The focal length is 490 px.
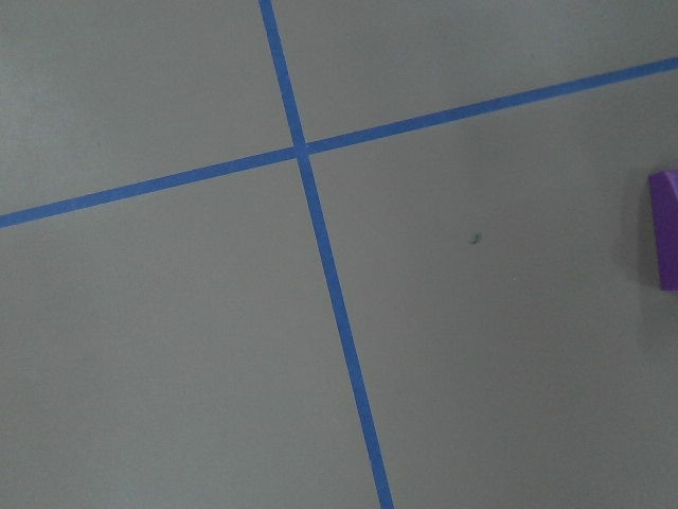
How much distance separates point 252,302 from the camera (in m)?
0.397

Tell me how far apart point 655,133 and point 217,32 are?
0.373 metres

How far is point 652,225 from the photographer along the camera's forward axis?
40.4cm

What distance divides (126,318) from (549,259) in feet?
1.132

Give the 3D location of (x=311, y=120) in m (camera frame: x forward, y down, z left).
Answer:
(0.405, -0.113, 0.023)

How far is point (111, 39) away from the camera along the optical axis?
16.03 inches

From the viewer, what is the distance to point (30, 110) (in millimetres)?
403

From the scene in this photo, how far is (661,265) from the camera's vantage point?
0.398 m

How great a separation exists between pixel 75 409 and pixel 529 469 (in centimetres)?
36.4

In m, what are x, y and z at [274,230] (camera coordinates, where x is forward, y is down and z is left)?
(0.400, -0.022, 0.052)

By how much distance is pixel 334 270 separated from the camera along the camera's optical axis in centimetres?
39.9

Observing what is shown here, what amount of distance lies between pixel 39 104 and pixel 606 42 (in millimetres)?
474

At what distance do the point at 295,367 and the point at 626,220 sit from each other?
0.296 metres

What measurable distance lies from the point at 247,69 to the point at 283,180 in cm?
9.8

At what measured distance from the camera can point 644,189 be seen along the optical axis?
406mm

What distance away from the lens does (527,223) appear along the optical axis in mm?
403

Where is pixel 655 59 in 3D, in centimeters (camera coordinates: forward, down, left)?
(41.2, -16.6, -26.5)

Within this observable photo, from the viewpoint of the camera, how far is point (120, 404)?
392 mm
